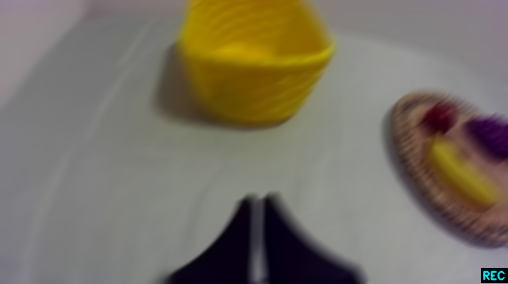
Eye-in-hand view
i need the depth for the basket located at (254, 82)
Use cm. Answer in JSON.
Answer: {"value_cm": 32.2}
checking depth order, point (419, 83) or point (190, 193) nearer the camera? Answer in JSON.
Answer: {"value": "point (190, 193)"}
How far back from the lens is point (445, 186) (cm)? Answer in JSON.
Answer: {"value_cm": 35.0}
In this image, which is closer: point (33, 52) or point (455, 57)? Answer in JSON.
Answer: {"value": "point (33, 52)"}
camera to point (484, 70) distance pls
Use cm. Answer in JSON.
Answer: {"value_cm": 66.4}
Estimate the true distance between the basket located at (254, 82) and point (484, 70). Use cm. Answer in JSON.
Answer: {"value_cm": 79.9}
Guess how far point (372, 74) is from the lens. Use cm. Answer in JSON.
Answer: {"value_cm": 54.2}
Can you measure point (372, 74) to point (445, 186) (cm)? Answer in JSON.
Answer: {"value_cm": 28.0}
